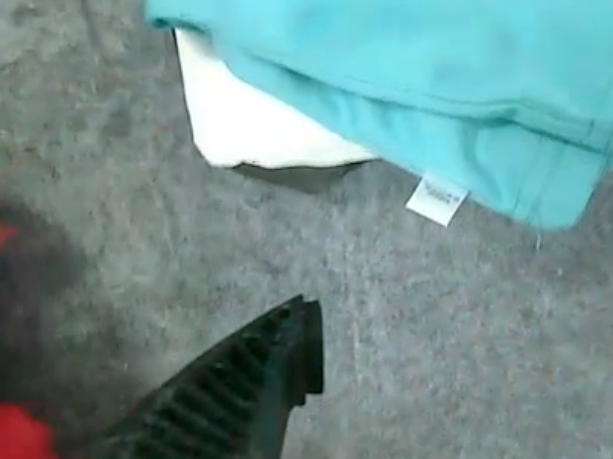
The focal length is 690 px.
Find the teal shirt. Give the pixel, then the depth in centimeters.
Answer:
[481, 9], 20.4 centimeters

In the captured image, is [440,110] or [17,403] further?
[17,403]

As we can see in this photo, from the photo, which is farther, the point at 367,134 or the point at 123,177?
the point at 123,177

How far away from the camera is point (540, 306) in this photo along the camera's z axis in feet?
0.900

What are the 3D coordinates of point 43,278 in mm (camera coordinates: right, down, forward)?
(-102, 19, 279)

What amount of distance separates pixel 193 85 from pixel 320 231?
74 millimetres

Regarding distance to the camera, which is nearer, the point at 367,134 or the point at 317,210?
the point at 367,134

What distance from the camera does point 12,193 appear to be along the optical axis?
0.276m

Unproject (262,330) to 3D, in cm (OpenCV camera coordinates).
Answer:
(-0.8, 1.8, 12.4)

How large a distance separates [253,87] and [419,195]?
8.2 cm

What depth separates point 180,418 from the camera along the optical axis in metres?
0.101

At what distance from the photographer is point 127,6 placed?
0.872ft

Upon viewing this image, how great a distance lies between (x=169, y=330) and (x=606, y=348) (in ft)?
0.579

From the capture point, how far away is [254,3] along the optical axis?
216mm

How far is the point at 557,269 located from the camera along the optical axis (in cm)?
27.2

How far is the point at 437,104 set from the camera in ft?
0.665

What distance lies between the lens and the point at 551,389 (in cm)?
27.7
